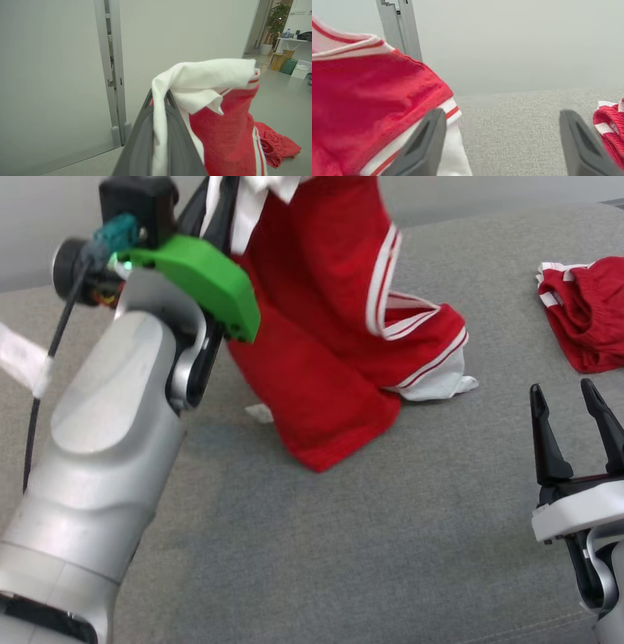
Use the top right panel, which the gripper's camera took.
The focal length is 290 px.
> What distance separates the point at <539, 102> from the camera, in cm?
Roughly 40.7 centimetres.
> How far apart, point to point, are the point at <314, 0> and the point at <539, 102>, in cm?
Looks like 57.4 centimetres.
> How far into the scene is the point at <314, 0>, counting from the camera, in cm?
Roughly 68.2 centimetres from the viewpoint.
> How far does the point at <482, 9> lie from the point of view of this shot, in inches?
26.7 inches.
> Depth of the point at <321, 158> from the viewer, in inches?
9.3 inches.
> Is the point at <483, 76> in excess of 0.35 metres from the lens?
Yes
